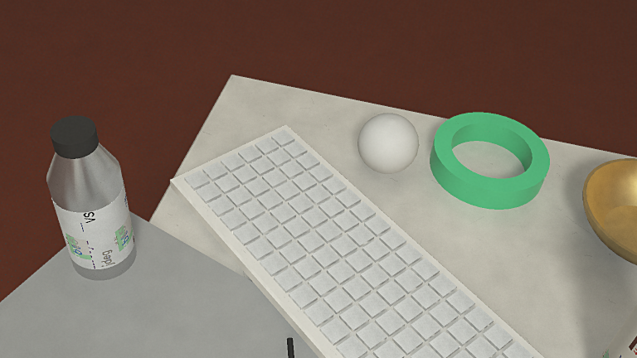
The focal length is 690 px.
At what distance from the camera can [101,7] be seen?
6.259ft

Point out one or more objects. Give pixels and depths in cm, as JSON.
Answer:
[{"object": "ball", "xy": [388, 143], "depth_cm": 61.3}, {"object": "bottle", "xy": [89, 200], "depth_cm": 47.9}, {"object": "bowl", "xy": [634, 210], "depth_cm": 63.6}]

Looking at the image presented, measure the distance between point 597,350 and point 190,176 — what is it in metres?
0.36

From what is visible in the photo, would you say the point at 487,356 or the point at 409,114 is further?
the point at 409,114

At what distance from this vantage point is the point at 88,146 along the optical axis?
1.514ft

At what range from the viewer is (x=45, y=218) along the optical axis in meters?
1.37

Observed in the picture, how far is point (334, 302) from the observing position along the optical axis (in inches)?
20.66

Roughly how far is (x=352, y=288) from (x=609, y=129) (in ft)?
4.42

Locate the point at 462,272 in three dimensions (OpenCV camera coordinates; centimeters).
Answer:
(12.0, 7.8, 57.8)

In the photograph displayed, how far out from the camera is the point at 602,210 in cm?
62.9

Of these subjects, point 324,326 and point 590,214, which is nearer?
point 324,326

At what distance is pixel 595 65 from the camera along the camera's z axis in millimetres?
1863

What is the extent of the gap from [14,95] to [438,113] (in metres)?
1.02

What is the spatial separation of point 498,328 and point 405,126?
0.649 feet

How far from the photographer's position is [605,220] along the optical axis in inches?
24.58

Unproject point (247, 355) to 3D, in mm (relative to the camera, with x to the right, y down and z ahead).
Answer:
(-52, 130, 508)

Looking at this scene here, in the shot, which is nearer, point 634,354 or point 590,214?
point 634,354

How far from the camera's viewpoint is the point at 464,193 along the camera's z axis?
628 mm
